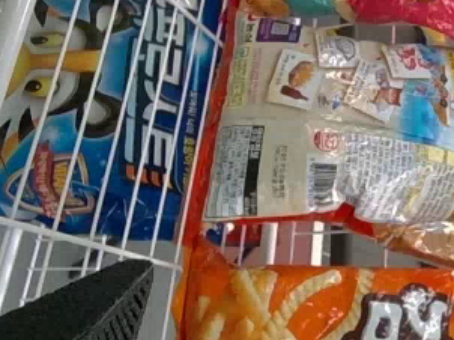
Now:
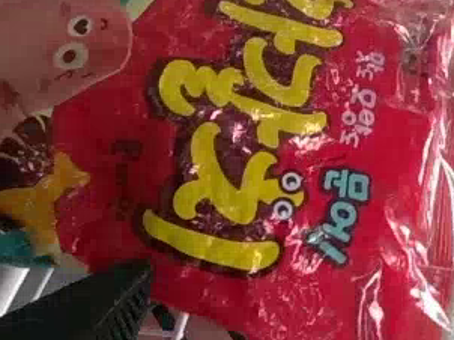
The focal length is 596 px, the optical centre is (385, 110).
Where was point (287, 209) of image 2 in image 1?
out of view
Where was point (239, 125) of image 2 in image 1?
out of view
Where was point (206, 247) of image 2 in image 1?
out of view
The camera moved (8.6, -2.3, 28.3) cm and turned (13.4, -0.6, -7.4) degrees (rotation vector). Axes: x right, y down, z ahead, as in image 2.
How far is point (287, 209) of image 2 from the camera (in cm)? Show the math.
Same point in image 1: out of view, so can't triangulate
Depth ≈ 18.5 cm
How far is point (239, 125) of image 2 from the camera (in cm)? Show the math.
Same point in image 1: out of view, so can't triangulate
Depth ≈ 19.0 cm
